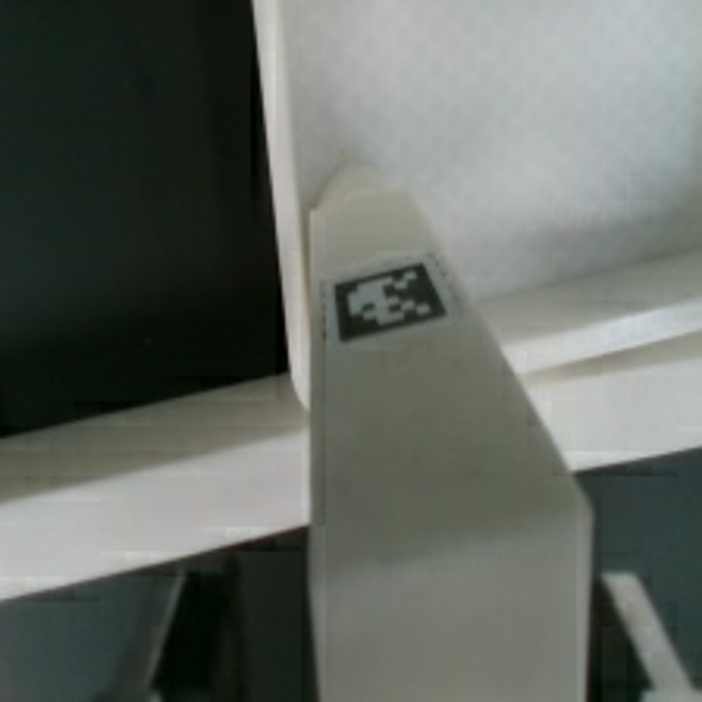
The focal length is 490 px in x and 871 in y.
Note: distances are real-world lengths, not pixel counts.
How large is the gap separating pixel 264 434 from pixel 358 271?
6.7 cm

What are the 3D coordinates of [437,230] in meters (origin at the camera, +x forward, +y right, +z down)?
(0.180, 0.030, -0.024)

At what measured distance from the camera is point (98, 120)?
0.538ft

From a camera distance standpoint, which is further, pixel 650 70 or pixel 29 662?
pixel 29 662

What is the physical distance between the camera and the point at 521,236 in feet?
0.602

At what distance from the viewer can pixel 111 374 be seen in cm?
18.2

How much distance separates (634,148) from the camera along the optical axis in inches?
7.09

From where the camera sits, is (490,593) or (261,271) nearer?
(490,593)

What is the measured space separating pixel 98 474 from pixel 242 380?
5.1cm

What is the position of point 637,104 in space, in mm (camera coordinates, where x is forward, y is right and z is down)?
(177, 100, -48)

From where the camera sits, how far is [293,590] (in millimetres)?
209

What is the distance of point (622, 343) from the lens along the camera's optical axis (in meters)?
0.167

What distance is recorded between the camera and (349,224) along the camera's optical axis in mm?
136

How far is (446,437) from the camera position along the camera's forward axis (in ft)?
0.224

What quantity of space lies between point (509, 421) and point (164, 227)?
139 mm

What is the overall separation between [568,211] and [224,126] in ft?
0.409

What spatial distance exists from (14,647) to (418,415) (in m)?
0.209

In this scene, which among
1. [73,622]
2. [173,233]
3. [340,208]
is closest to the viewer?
[340,208]

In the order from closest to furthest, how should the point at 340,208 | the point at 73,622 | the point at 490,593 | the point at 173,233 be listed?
the point at 490,593 → the point at 340,208 → the point at 173,233 → the point at 73,622

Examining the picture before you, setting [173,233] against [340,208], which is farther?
[173,233]

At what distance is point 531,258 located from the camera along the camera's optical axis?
18.6cm

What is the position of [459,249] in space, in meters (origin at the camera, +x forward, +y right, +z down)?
(0.182, 0.038, -0.020)
